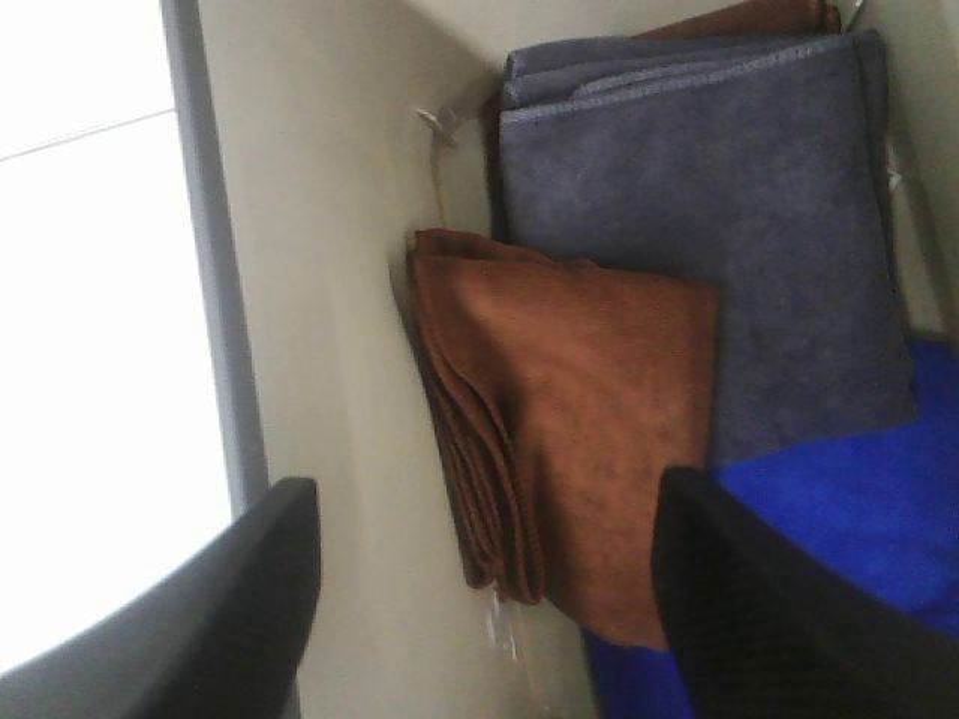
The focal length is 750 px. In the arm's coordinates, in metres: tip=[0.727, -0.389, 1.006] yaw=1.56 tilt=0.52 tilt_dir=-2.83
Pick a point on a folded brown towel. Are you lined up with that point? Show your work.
Folded brown towel: at (577, 442)
Where the gripper would land: (551, 470)
Gap right in the picture ≈ 0.010 m
Gap up in the picture ≈ 0.010 m
Picture right, in the arm's axes = (cos(yaw), sin(yaw)) = (cos(1.56), sin(1.56)) = (0.011, 1.000)
Picture up, in the arm's axes = (-sin(yaw), cos(yaw)) = (-1.000, 0.011)
Move = gap right × picture right + gap up × picture up = 0.010 × (0.011, 1.000) + 0.010 × (-1.000, 0.011) = (-0.010, 0.010) m
Goal = tip + move = (0.727, -0.389) + (-0.010, 0.010) = (0.717, -0.379) m
Distance to move = √((-0.010)² + 0.010²) = 0.014 m
Lined up (within 0.02 m)? 0.014 < 0.02, so yes
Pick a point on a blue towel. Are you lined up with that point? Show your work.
Blue towel: at (838, 541)
Where the gripper would land: (551, 470)
Gap right in the picture ≈ 0.116 m
Gap up in the picture ≈ -0.030 m
Picture right, in the arm's axes = (cos(yaw), sin(yaw)) = (cos(1.56), sin(1.56)) = (0.011, 1.000)
Picture up, in the arm's axes = (-sin(yaw), cos(yaw)) = (-1.000, 0.011)
Move = gap right × picture right + gap up × picture up = 0.116 × (0.011, 1.000) + (-0.030) × (-1.000, 0.011) = (0.031, 0.116) m
Goal = tip + move = (0.727, -0.389) + (0.031, 0.116) = (0.758, -0.273) m
Distance to move = √(0.031² + 0.116²) = 0.120 m
Lined up (within 0.02 m)? 0.120 ≥ 0.02, so no
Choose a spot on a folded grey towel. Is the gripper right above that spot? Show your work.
Folded grey towel: at (705, 196)
Where the gripper would land: (551, 470)
Gap right in the picture ≈ 0.066 m
Gap up in the picture ≈ 0.117 m
Picture right, in the arm's axes = (cos(yaw), sin(yaw)) = (cos(1.56), sin(1.56)) = (0.011, 1.000)
Picture up, in the arm's axes = (-sin(yaw), cos(yaw)) = (-1.000, 0.011)
Move = gap right × picture right + gap up × picture up = 0.066 × (0.011, 1.000) + 0.117 × (-1.000, 0.011) = (-0.116, 0.067) m
Goal = tip + move = (0.727, -0.389) + (-0.116, 0.067) = (0.611, -0.322) m
Distance to move = √((-0.116)² + 0.067²) = 0.134 m
Lined up (within 0.02 m)? 0.134 ≥ 0.02, so no
